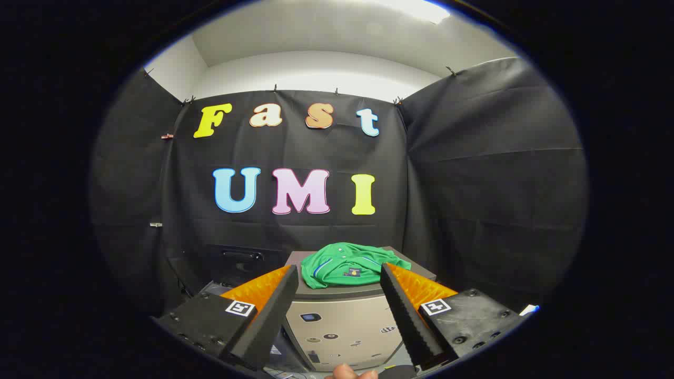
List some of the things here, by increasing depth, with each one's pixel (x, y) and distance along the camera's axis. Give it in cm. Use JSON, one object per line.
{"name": "green shirt", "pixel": [347, 263], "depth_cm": 38.1}
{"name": "blue letter", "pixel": [224, 200], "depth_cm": 88.3}
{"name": "yellow letter", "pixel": [212, 116], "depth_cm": 89.2}
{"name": "yellow letter", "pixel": [268, 114], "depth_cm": 101.0}
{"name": "pink letter", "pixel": [314, 188], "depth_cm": 104.2}
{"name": "yellow letter", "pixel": [363, 206], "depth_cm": 108.6}
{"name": "yellow letter", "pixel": [319, 117], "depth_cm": 108.7}
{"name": "black curtain", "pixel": [345, 136], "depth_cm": 111.4}
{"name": "blue letter", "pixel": [367, 117], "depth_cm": 114.8}

